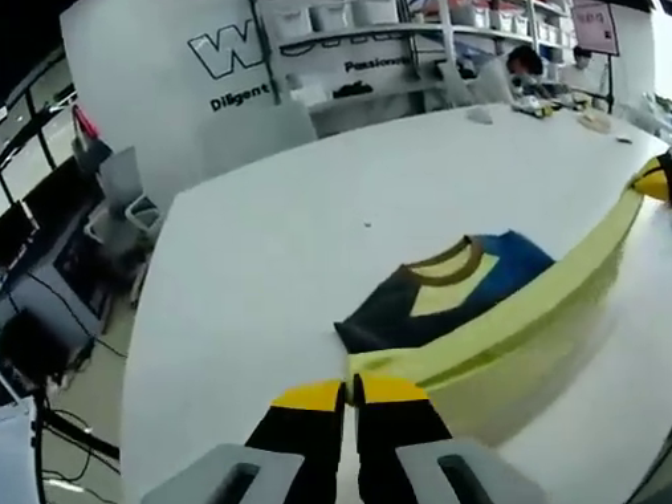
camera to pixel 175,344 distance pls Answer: ~37.0 centimetres.
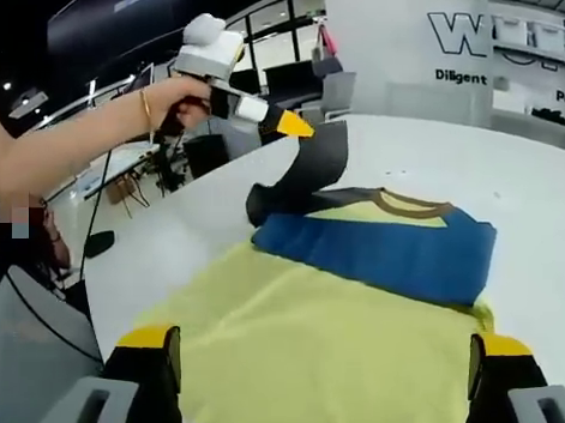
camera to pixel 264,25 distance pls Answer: ~339.6 centimetres.
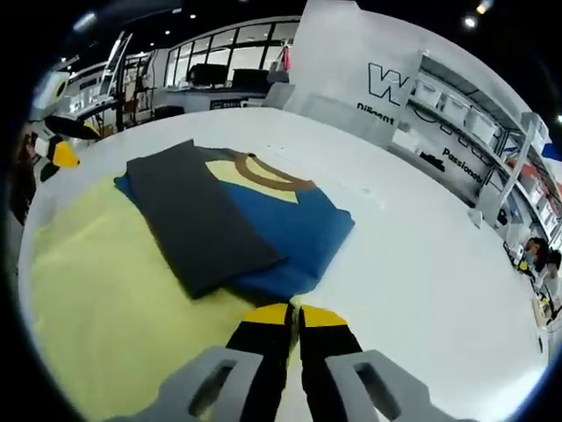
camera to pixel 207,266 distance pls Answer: ~13.5 centimetres.
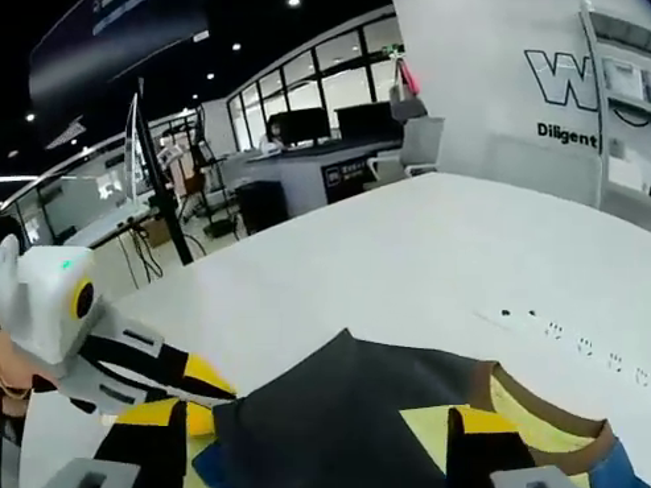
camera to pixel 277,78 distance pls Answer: ~439.2 centimetres.
